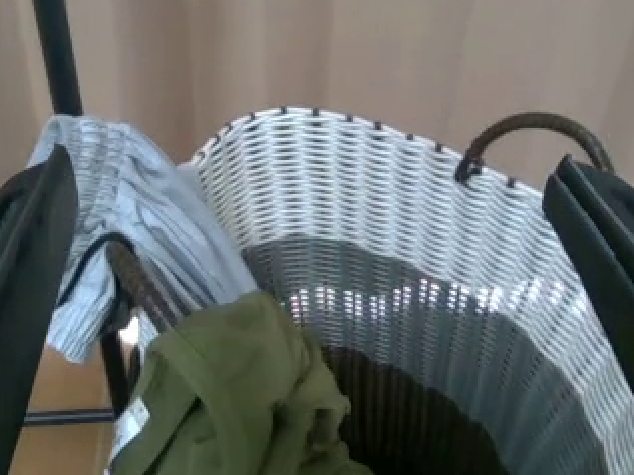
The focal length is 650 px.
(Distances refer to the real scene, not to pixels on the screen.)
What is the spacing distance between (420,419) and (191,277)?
15.93 inches

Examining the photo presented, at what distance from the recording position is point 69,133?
357mm

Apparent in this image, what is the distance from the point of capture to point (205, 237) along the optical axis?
16.45 inches

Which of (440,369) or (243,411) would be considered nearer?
(243,411)

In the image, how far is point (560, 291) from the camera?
50.9 cm

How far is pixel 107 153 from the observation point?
36.5cm

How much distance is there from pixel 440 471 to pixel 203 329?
490mm

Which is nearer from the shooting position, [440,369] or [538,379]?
[538,379]

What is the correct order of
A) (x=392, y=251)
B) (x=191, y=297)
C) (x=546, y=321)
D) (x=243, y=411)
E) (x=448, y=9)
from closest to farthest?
(x=243, y=411)
(x=191, y=297)
(x=546, y=321)
(x=392, y=251)
(x=448, y=9)

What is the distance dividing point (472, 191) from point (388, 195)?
0.309 ft

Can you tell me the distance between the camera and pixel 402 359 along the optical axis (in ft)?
2.352

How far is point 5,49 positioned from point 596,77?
0.721 m

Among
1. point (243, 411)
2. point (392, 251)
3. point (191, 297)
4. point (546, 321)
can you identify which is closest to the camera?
point (243, 411)

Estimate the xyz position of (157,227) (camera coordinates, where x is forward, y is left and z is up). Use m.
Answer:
(0.381, 0.093, 0.006)

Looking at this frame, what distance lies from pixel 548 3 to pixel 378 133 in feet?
1.147

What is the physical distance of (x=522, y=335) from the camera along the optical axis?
0.568 metres

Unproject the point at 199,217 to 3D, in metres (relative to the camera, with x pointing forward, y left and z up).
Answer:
(0.415, 0.074, 0.013)

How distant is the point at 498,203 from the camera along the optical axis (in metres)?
0.533

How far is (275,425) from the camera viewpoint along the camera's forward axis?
294mm

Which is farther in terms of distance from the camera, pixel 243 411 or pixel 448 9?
pixel 448 9

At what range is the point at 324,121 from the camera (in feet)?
2.030

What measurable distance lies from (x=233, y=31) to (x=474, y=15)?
29.6cm

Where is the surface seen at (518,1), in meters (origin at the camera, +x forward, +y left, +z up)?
(0.788, -0.242, 0.284)
